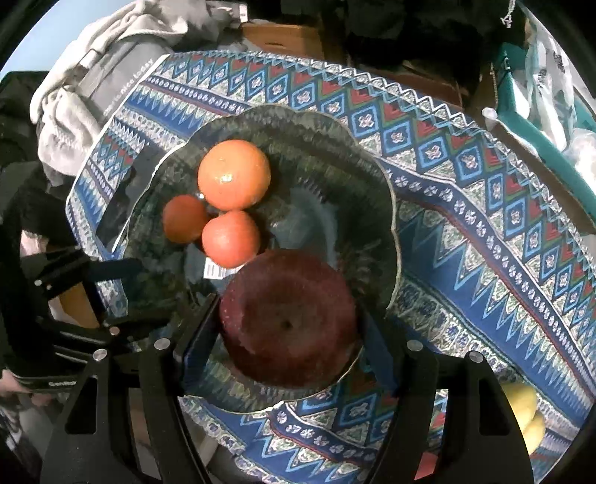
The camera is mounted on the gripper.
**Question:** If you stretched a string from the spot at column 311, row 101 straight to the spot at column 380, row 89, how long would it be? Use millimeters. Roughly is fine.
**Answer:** The distance is about 73 mm.

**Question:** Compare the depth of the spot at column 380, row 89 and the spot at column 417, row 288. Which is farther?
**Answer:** It would be the spot at column 380, row 89.

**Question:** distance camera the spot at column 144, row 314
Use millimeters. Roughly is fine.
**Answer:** It's about 133 mm away.

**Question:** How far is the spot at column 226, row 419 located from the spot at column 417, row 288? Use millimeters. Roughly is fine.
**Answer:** approx 200 mm

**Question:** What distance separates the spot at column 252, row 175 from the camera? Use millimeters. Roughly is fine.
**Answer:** 177 mm, roughly.

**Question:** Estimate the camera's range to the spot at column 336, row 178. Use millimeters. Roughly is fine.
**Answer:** 166 mm.

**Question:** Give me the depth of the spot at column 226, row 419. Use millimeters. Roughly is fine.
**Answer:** Around 161 mm.

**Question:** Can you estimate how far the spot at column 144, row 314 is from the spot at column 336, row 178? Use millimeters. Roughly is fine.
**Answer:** My estimate is 172 mm.

